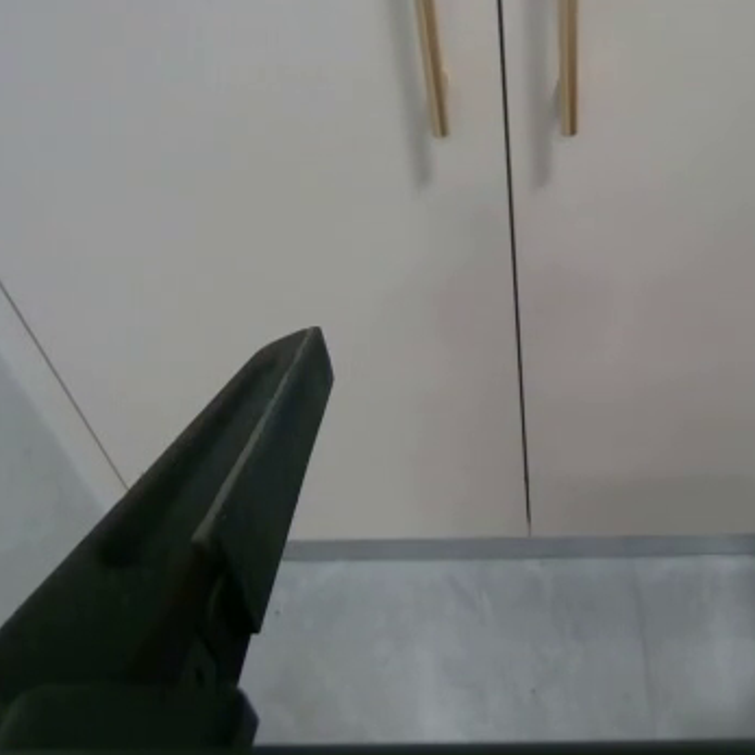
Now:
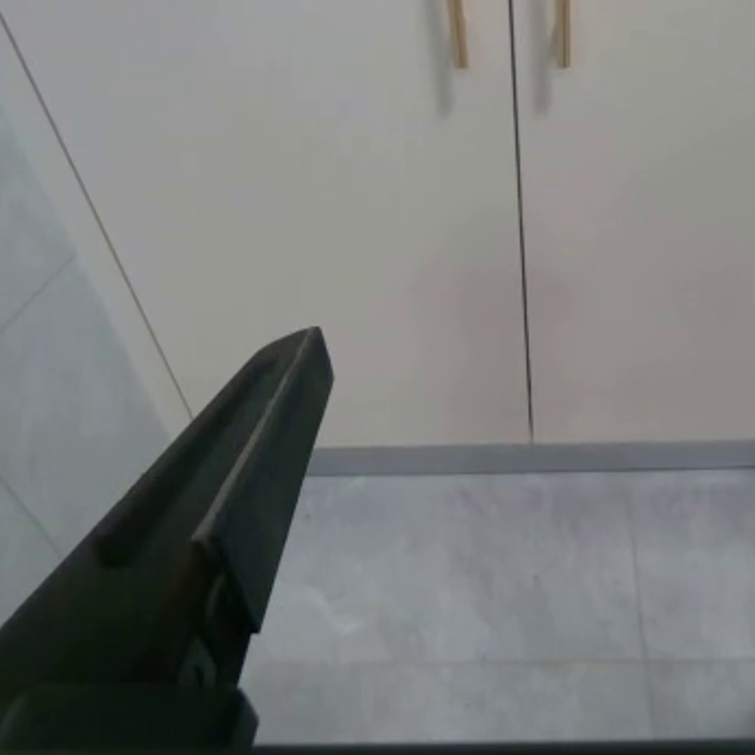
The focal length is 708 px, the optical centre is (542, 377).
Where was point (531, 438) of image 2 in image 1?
[528, 530]
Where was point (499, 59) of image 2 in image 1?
[489, 122]
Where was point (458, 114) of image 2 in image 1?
[439, 185]
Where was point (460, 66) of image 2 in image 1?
[439, 132]
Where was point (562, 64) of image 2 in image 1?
[567, 131]
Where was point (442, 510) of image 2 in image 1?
[428, 605]
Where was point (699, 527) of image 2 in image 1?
[719, 630]
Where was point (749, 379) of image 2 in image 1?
out of view
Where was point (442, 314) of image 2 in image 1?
[424, 405]
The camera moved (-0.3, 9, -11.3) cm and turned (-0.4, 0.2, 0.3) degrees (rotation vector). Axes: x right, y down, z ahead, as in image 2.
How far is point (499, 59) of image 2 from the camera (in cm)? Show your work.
Match in image 1: (489, 122)
Lens distortion: small
With the camera's turn undone = (489, 122) rotated by (0.4, -0.2, -0.3) degrees = (485, 117)
Shift in y = 117 - 59 = 58 px
Pixels from centre = 117 - 377 = -260 px
Depth = (focal length * move down - pixels from centre * move ahead) / shift = (708 * 9 - (-260) * (-11.3)) / 58 = (6372 - 2938) / 58 = 3434 / 58 = 59.2 cm
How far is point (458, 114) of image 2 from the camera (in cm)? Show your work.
Match in image 1: (439, 185)
Lens distortion: small
With the camera's turn undone = (439, 185) rotated by (0.4, -0.2, -0.3) degrees = (435, 180)
Shift in y = 180 - 114 = 66 px
Pixels from centre = 180 - 377 = -197 px
Depth = (focal length * move down - pixels from centre * move ahead) / shift = (708 * 9 - (-197) * (-11.3)) / 66 = (6372 - 2226.1) / 66 = 4145.9 / 66 = 62.8 cm
